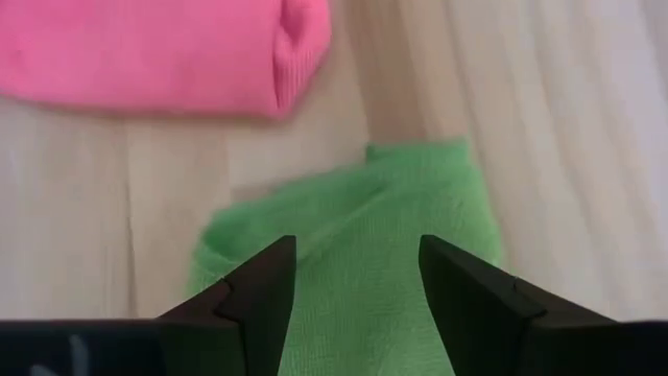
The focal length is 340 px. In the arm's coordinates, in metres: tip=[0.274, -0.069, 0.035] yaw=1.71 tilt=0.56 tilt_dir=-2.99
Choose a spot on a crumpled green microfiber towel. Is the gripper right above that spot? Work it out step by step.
Crumpled green microfiber towel: at (360, 260)
Spot straight below the gripper: (357, 250)
Offset right in the image: about 0.001 m
Offset up in the image: about -0.004 m
Image right, in the arm's axes = (cos(yaw), sin(yaw)) = (cos(1.71), sin(1.71)) = (-0.139, 0.990)
Image up, in the arm's axes = (-sin(yaw), cos(yaw)) = (-0.990, -0.139)
Move = offset right * image right + offset up * image up = 0.001 * (-0.139, 0.990) + (-0.004) * (-0.990, -0.139) = (0.004, 0.002) m
Target = tip + move = (0.274, -0.069) + (0.004, 0.002) = (0.278, -0.067) m
Length of the move = sqrt(0.004^2 + 0.002^2) = 0.004 m
Lined up (within 0.02 m)? 0.004 < 0.02, so yes
